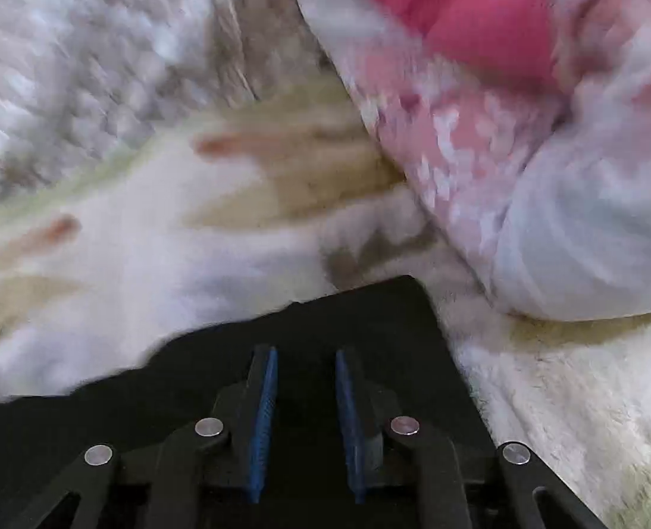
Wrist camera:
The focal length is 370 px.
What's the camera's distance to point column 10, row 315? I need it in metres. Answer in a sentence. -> Point column 10, row 315 lies at roughly 0.195 m from the camera.
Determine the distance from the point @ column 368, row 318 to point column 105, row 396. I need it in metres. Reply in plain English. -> Straight-line distance, the point @ column 368, row 318 to point column 105, row 396: 0.124 m.
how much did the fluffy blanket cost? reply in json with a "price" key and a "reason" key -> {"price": null, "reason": "can't tell the price from a photo"}
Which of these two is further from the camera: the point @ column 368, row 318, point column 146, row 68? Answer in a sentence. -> Of the pair the point @ column 368, row 318 and point column 146, row 68, the one farther out is point column 146, row 68.
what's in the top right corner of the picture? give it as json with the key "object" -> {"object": "bunched-up pink and white fabric with a floral pattern"}
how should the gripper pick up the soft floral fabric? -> pinch a fold gently, then lift slowly
